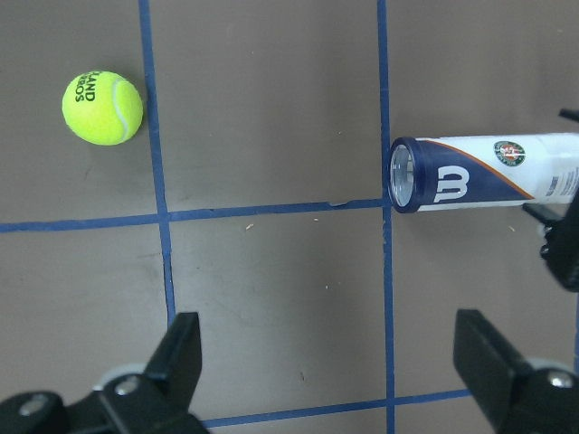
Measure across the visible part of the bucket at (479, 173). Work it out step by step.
True size ≈ 6.7 cm
Edges: (483, 136), (485, 206)
Size in pixels = √((485 − 483)² + (206 − 136)²) = 70 px
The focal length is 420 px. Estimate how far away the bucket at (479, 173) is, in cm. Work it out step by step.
Depth = focal length × true size ÷ size in pixels = 420 × 6.7 ÷ 70 = 40.2 cm
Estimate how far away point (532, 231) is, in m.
0.49
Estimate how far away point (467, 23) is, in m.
0.45
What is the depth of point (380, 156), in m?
0.46
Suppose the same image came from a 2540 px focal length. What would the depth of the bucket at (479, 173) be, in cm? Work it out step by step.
Depth = focal length × true size ÷ size in pixels = 2540 × 6.7 ÷ 70 = 243.1 cm
